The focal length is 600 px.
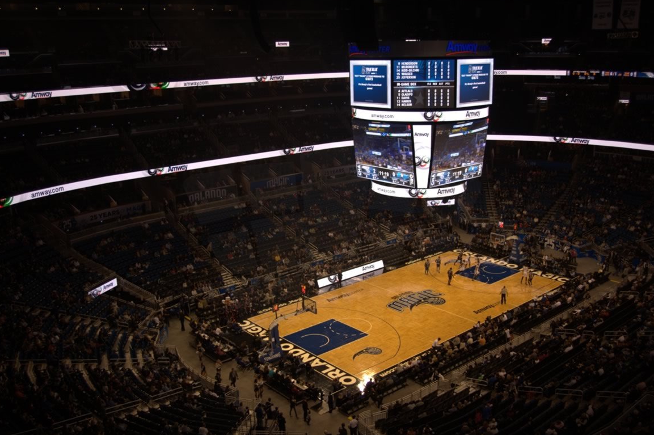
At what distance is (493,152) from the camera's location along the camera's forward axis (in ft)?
151

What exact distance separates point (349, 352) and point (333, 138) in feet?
68.3

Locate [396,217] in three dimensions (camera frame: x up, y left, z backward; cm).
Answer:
(-1, -464, -4003)

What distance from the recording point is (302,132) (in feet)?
143

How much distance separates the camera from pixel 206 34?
4193 centimetres

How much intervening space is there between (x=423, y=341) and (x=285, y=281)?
8.98 meters

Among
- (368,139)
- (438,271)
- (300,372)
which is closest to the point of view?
(300,372)

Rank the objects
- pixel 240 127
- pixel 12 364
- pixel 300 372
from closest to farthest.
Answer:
pixel 12 364, pixel 300 372, pixel 240 127

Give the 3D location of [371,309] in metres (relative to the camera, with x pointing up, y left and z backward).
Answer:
(-4.48, -2.16, -29.02)

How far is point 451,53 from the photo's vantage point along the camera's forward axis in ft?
82.2

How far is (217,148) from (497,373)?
2448cm

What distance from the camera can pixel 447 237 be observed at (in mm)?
38034

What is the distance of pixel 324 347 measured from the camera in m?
25.2

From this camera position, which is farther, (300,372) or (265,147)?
(265,147)

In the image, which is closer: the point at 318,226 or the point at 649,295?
the point at 649,295

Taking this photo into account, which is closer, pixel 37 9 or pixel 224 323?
pixel 224 323

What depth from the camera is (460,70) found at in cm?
2509

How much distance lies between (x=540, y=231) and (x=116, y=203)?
84.6 feet

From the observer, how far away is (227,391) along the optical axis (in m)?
20.9

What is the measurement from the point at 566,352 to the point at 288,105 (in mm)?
29507

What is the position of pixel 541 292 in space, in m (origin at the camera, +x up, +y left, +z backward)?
(-3.83, -10.87, -30.15)

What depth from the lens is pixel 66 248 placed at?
29.7 m

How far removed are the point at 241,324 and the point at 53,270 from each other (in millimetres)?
8728
